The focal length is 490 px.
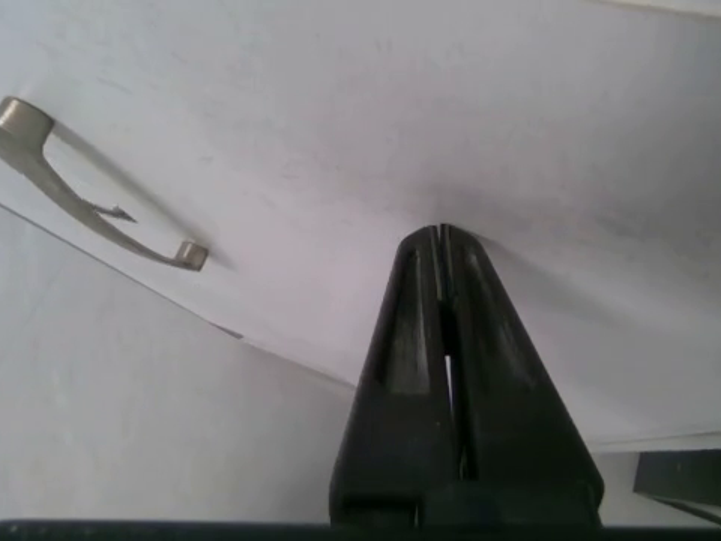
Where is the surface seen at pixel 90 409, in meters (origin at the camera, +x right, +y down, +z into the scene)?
(-0.524, 0.272, 1.009)

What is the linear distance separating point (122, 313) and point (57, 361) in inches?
6.43

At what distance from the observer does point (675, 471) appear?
647 mm

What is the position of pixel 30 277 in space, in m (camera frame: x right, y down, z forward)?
(-0.707, 0.015, 1.123)

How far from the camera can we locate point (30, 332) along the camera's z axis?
108.4cm

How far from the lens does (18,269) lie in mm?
1138

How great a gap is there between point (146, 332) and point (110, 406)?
0.154 meters

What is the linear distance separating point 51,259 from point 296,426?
26.29 inches

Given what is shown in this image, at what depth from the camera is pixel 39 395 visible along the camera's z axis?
1044mm

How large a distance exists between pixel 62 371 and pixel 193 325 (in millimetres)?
294

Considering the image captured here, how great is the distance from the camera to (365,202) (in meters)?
0.159

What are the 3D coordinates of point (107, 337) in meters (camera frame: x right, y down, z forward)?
(-0.505, 0.134, 1.034)

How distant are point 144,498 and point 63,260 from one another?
0.533 m

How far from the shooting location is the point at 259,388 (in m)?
0.938

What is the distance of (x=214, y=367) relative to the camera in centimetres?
96.4

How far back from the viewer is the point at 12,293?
112.2cm

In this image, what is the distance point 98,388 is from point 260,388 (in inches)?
13.29

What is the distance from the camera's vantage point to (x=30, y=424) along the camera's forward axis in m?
1.032
